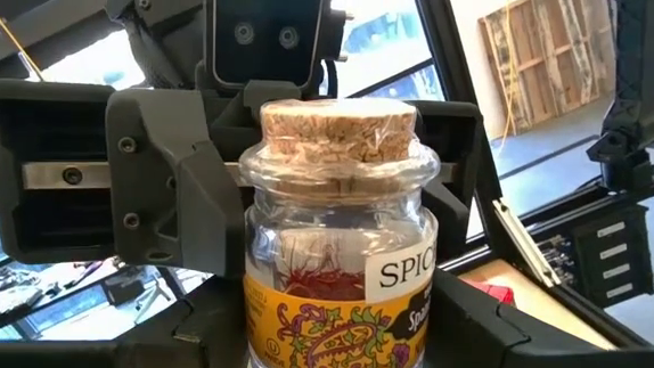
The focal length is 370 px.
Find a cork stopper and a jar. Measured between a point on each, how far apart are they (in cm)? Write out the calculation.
Cork stopper: pixel (330, 131), depth ≈ 6.2 cm
Jar: pixel (338, 168), depth ≈ 6.3 cm
Difference in the image plane ≈ 0.6 cm
Depth difference = 6.3 - 6.2 = 0.1 cm
Straight-line distance = √(difference in the image plane² + depth difference²) = √(0.6² + 0.1²) = 0.6 cm
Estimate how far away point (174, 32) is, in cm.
19.7
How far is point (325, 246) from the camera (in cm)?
6.4
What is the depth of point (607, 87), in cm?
298.0
